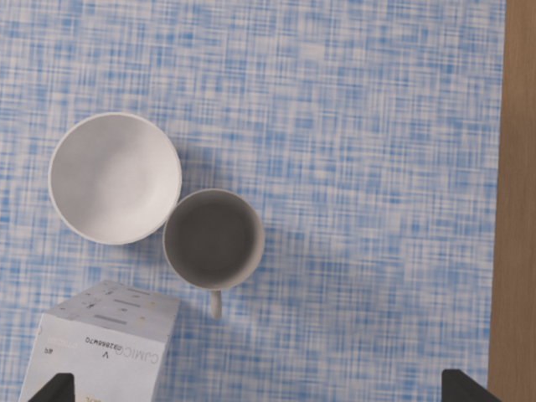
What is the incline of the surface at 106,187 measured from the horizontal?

0 deg

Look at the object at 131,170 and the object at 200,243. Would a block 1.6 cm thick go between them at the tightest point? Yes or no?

no

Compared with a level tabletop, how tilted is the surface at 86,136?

51 deg

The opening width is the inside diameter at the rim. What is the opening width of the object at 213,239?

8.8 cm

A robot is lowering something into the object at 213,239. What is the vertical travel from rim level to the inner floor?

10.6 cm

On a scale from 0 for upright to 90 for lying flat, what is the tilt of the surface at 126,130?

44 deg

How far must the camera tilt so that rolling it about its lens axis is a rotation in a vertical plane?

82 deg

